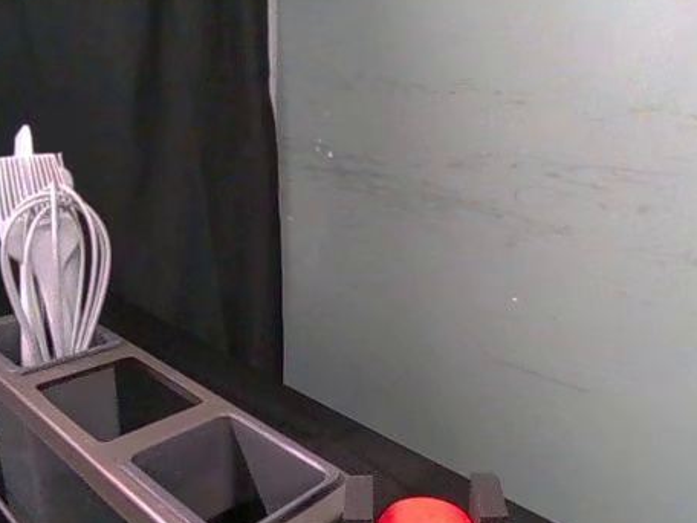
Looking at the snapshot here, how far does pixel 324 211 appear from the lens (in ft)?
3.011

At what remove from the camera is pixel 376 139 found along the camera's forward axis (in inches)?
32.36

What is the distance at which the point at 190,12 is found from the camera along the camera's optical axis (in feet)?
2.800

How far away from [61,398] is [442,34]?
0.610m

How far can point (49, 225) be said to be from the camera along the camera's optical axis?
293 millimetres

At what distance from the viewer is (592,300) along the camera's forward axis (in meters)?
0.659

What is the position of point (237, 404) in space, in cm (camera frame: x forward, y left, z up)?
(56.0, 10.2, -13.3)

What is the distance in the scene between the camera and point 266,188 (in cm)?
94.5

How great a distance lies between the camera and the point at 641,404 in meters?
0.644

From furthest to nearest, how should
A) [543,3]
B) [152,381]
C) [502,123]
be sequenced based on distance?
[502,123], [543,3], [152,381]

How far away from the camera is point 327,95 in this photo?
868 millimetres

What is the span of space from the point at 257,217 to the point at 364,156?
0.700 feet

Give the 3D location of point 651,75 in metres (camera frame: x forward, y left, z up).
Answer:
(0.574, -0.296, 0.182)

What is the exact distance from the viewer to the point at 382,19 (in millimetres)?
775

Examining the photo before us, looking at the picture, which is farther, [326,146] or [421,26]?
[326,146]

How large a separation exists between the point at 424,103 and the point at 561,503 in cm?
53.5

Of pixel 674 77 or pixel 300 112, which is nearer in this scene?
pixel 674 77

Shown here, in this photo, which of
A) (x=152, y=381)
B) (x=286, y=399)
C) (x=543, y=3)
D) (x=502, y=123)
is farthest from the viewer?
(x=502, y=123)

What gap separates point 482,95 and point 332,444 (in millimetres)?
436

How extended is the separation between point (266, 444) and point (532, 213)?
0.535 m

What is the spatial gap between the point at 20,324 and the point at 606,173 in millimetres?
550

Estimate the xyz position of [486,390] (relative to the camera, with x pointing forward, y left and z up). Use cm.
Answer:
(78.1, -18.2, -17.0)

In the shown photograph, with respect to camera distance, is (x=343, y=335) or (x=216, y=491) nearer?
(x=216, y=491)
